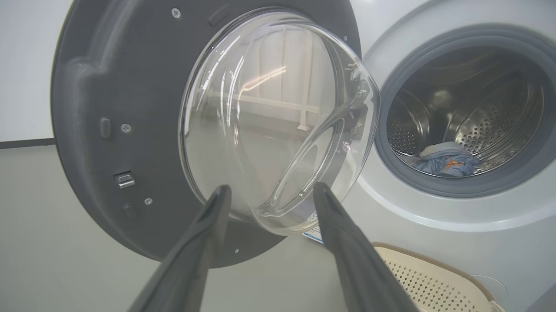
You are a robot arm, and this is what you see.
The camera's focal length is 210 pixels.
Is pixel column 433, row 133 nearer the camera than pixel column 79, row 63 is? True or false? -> false
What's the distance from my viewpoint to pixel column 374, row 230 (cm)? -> 57.8 centimeters from the camera.
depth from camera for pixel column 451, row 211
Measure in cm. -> 48.1 centimeters, roughly.
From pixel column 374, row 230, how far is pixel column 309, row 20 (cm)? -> Straight line: 52.7 centimeters.
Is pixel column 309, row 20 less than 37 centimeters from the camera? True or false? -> true
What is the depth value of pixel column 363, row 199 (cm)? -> It's 55.7 centimeters away.
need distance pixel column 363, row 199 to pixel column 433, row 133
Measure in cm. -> Looks like 41.1 centimeters.
